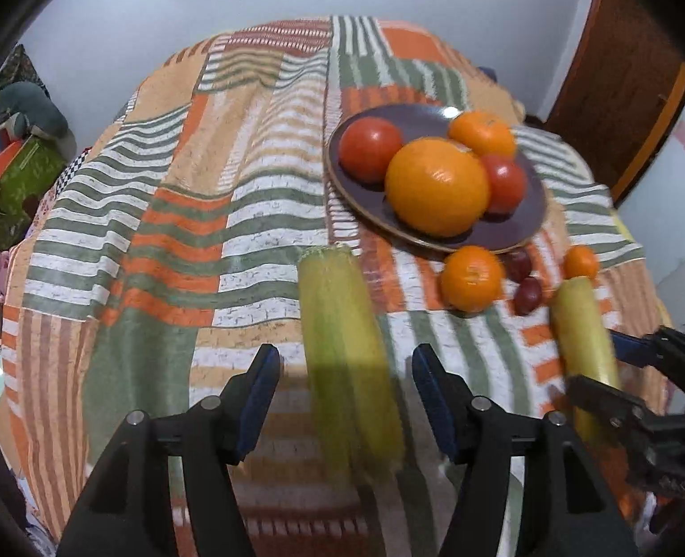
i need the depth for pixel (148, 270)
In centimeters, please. 14.9 centimeters, roughly.
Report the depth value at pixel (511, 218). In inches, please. It's about 7.6 inches away.
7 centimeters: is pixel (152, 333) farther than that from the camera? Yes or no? Yes.
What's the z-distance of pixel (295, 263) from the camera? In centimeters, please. About 17.0 centimeters from the camera.
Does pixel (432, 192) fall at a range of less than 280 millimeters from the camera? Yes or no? Yes.
